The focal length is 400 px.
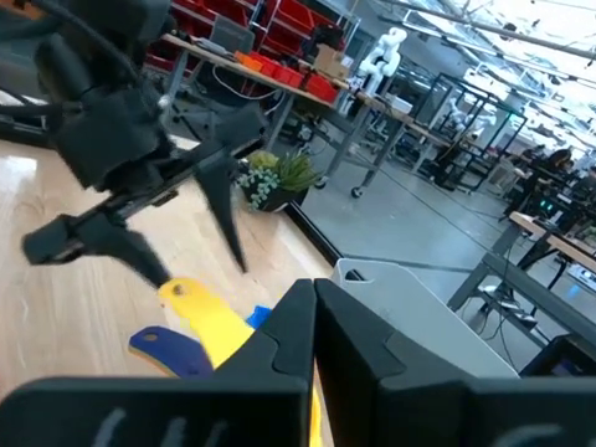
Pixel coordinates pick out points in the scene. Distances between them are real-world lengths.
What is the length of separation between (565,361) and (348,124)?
2.450 meters

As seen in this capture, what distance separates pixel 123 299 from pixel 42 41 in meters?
0.219

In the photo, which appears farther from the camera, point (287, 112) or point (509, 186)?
point (509, 186)

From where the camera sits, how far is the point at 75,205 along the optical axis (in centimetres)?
44.2

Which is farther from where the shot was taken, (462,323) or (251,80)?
(251,80)

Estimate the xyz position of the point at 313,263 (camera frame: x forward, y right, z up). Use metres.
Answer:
(0.603, 0.022, -0.060)

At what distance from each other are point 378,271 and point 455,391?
486 millimetres

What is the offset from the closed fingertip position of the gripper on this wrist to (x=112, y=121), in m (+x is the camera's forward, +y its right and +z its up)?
(0.101, -0.103, 0.075)

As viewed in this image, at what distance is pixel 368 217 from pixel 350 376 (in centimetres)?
368.5

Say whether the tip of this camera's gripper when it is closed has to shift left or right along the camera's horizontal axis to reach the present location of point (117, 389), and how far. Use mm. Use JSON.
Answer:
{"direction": "left", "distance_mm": 19}

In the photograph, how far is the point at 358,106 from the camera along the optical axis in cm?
375.3

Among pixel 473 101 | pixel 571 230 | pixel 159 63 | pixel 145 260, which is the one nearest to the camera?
pixel 145 260

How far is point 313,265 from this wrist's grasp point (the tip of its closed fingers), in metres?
0.492

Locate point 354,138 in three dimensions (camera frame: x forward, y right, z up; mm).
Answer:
(3772, 515, 786)

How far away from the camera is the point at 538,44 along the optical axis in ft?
15.596

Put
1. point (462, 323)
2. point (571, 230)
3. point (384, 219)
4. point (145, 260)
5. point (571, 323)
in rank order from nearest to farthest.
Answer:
point (145, 260) → point (462, 323) → point (571, 323) → point (571, 230) → point (384, 219)

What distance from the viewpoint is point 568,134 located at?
496.9cm

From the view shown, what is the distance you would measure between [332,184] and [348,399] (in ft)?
13.370

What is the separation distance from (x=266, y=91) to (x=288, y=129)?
0.706m

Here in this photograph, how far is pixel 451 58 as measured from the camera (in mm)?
5175

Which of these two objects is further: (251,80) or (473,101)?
(473,101)

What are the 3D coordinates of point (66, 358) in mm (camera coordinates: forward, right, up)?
(282, -170, -99)

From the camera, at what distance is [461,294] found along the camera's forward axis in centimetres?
268.3

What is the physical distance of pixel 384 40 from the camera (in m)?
3.339

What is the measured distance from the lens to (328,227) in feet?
10.070

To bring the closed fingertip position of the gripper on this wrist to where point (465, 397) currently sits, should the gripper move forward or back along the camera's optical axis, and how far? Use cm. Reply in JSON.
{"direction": "back", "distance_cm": 7.3}

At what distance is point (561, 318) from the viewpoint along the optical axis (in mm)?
2226
